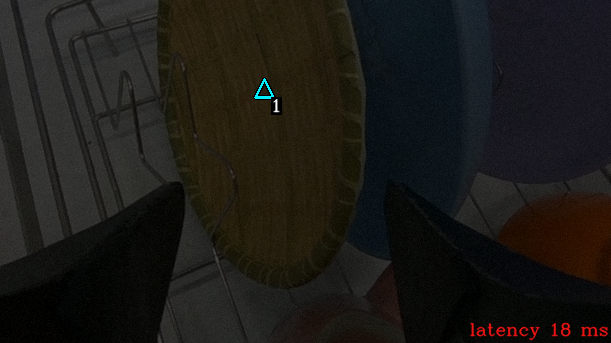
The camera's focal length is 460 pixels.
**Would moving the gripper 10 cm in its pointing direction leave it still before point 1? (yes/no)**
No.

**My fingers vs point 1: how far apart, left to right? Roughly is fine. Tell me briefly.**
Measured left/right from the fingertips, point 1 sits 1 cm left.

